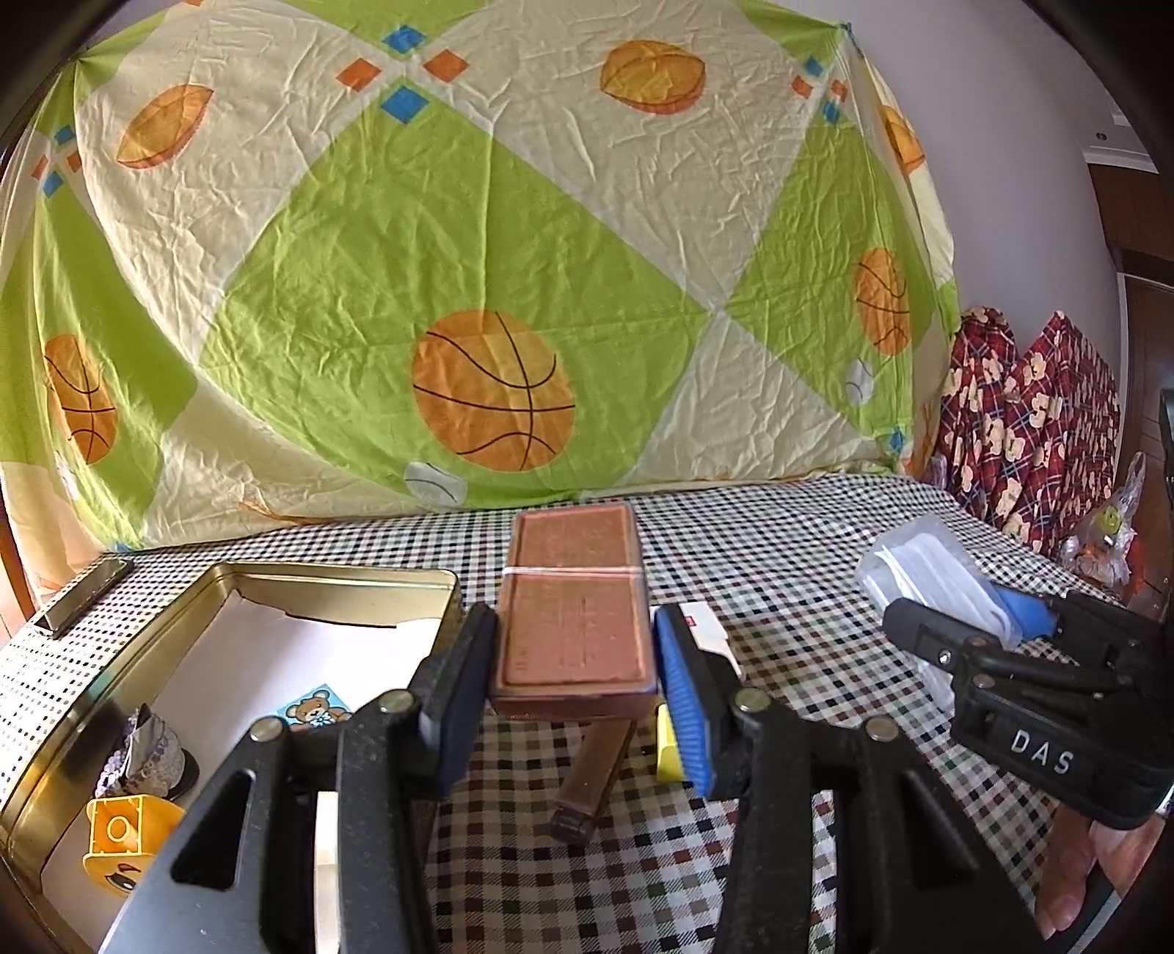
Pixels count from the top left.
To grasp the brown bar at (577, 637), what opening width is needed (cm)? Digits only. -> 4
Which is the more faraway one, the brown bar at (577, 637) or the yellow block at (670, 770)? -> yellow block
